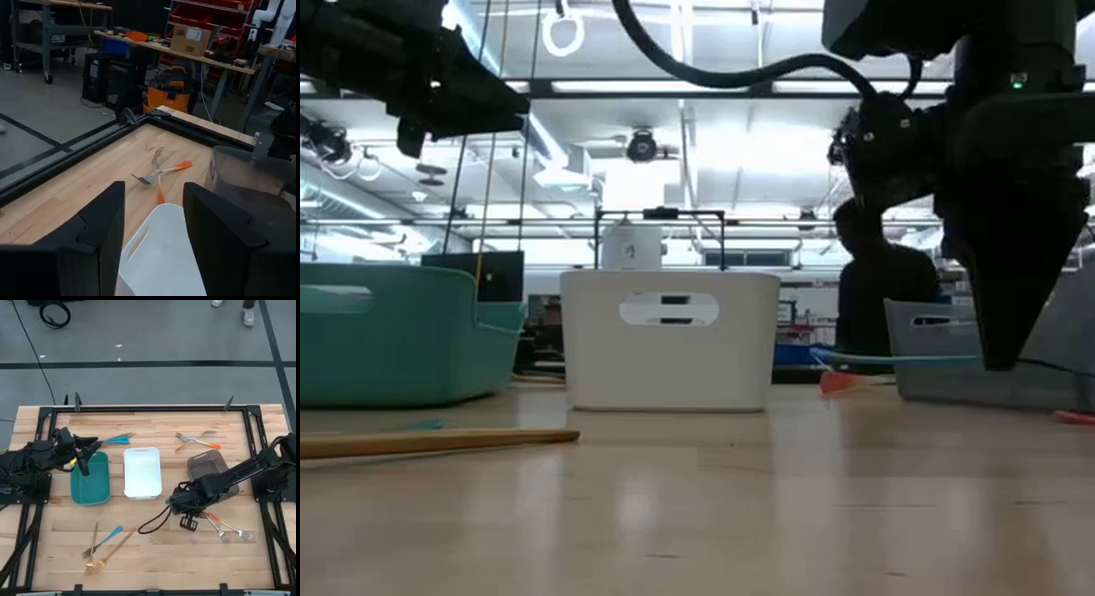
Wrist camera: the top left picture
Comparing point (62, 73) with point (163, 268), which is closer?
point (163, 268)

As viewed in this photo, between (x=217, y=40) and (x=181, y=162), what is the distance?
99.34 inches

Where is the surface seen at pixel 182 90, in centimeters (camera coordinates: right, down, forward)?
(35.5, -59.6, 276.6)

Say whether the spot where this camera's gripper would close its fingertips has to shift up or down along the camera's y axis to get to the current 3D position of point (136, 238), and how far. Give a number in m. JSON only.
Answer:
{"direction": "down", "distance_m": 0.086}

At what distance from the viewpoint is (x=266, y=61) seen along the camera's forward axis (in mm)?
2309

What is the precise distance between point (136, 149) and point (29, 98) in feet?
8.58

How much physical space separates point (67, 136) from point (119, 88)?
3.051 feet

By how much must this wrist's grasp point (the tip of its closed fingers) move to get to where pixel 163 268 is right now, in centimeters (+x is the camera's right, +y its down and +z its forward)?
(1.6, 14.2, 24.6)

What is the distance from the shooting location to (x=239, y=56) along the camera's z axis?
9.590 ft

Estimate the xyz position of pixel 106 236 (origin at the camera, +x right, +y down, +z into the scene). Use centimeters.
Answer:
(-1.0, 2.2, 6.5)

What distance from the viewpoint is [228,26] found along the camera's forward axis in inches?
137.56

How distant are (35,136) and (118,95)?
3.539 feet

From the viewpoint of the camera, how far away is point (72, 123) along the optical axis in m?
2.55

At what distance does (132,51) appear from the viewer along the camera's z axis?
3122 mm

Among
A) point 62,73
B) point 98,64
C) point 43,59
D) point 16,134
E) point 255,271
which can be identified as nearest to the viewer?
point 255,271

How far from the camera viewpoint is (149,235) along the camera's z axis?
37.2 cm

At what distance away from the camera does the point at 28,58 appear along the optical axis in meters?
3.60

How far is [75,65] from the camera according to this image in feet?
14.29

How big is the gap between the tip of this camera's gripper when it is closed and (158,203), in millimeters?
374

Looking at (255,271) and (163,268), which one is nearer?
(255,271)

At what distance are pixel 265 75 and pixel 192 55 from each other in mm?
702

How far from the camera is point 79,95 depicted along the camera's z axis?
325.7 cm

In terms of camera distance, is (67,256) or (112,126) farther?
(112,126)

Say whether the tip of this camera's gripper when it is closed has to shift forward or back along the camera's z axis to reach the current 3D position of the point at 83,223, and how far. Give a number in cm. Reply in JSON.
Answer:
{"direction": "back", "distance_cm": 4.2}

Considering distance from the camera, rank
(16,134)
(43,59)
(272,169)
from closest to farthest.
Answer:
(272,169) → (16,134) → (43,59)

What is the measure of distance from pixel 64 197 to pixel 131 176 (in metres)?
0.14

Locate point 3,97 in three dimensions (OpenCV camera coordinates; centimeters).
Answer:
(-155.0, -54.3, 276.9)
